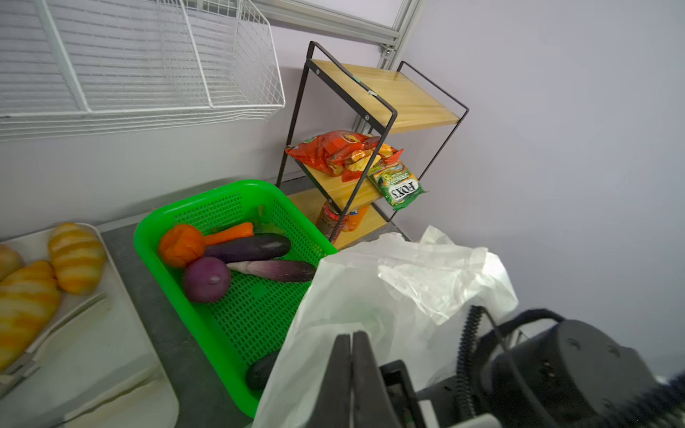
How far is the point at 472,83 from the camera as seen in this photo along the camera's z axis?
1.940 ft

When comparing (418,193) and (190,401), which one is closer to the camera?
(190,401)

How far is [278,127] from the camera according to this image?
0.62 meters

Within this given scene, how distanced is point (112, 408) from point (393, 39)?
33.69 inches

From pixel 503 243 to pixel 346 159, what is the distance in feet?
1.66

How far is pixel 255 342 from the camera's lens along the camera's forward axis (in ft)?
1.37

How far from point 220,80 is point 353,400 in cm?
52.3

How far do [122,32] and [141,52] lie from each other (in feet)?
0.09

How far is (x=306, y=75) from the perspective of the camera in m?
0.44

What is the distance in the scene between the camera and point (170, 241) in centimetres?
39.8

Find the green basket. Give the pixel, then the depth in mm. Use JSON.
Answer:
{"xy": [148, 229], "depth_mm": 385}

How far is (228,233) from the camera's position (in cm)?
49.3

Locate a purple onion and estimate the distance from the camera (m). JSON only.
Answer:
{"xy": [207, 279], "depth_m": 0.398}

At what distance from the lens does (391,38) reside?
63.8 cm

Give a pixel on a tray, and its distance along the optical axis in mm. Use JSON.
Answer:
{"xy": [122, 334], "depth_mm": 363}

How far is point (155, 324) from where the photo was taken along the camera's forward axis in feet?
1.27

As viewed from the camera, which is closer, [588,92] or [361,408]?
[361,408]

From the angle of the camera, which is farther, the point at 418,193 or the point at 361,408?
the point at 418,193

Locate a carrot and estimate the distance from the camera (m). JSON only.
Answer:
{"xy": [229, 234], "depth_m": 0.493}

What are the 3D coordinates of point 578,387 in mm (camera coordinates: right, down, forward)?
(117, 84, 121)

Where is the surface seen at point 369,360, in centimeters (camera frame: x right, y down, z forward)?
(0.7, 4.2, 7.3)
